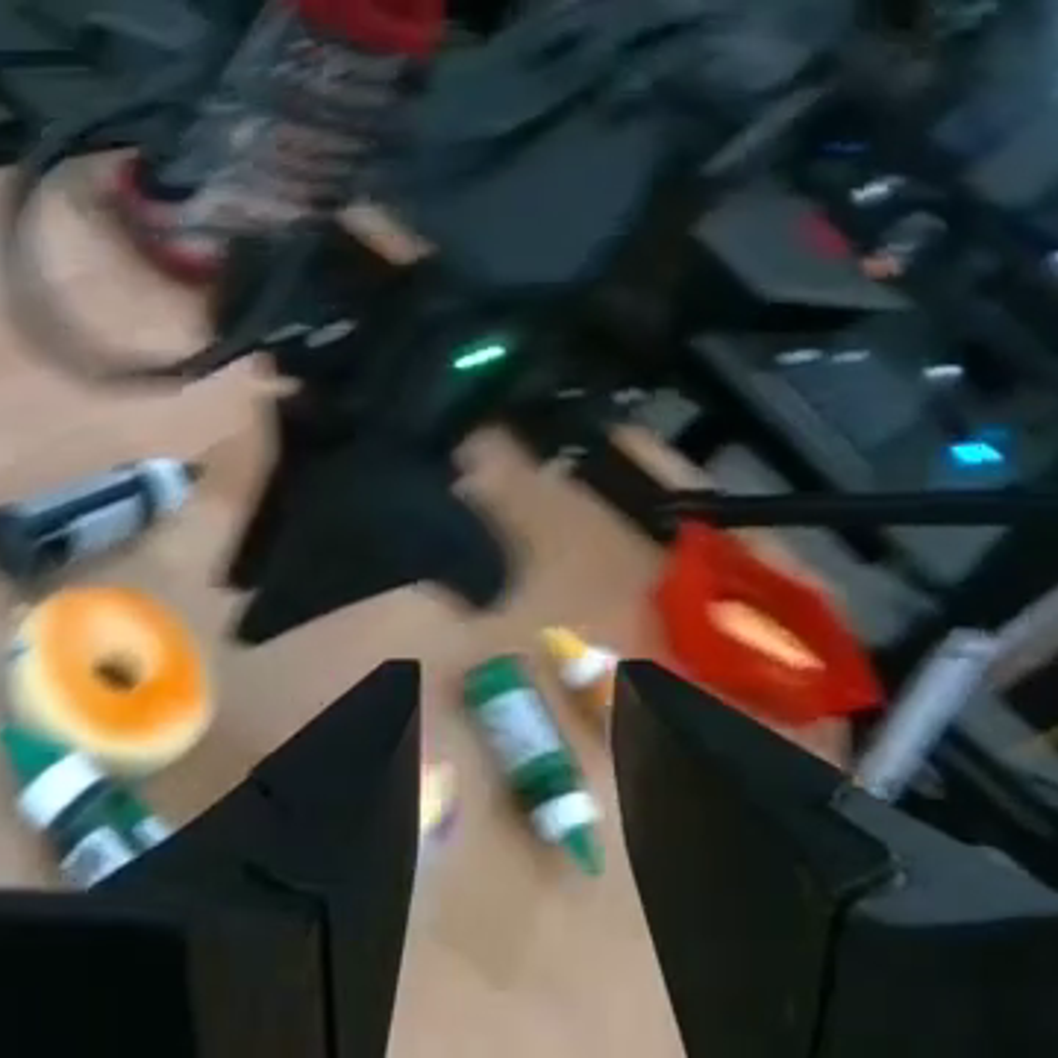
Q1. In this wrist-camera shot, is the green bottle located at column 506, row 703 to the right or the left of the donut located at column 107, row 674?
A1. Right.

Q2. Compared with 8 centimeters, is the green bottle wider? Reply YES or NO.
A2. NO.

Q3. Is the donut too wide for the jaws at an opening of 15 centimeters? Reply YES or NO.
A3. NO.

